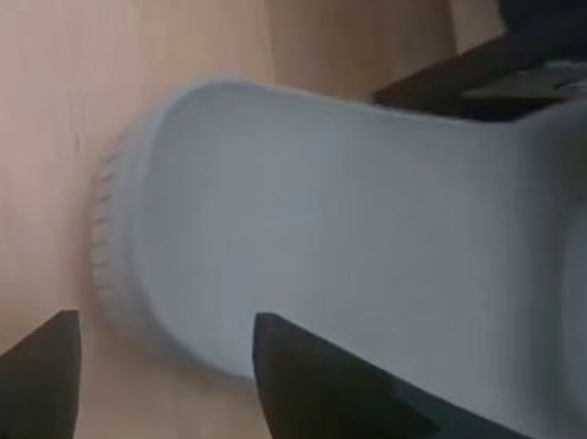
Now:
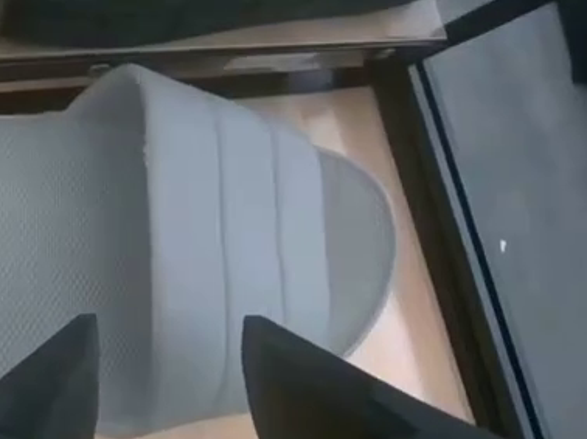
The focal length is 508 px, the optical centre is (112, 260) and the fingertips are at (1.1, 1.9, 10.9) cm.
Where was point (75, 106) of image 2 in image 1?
[529, 121]
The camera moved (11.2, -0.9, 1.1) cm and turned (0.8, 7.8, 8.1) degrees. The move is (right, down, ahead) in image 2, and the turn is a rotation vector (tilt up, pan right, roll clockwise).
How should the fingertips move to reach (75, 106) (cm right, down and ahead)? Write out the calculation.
Match in image 1: (529, 121)
Lens distortion: small
Without the rotation = (529, 121) rotated by (-0.8, -7.8, -8.1) degrees = (403, 93)
Shift in x = 403 - 75 = 328 px
Pixels from centre = 403 - 112 = 291 px
Depth = (focal length * move right - pixels from centre * move ahead) / shift = (508 * 11.2 - 291 * 1.1) / 328 = (5689.6 - 320.1) / 328 = 5369.5 / 328 = 16.4 cm
Right of the camera = (x - centre x) * depth / focal length = (75 - 112) * 16.4 / 508 = -1.2 cm
Down from the camera = (y - centre y) * depth / focal length = (106 - 260) * 16.4 / 508 = -5.0 cm
Offset = (right, down, depth) - fingertips = (-1.2, -5.0, 16.4) - (1.1, 1.9, 10.9) = (-2.3, -6.9, 5.5) cm
Between the fingers? no
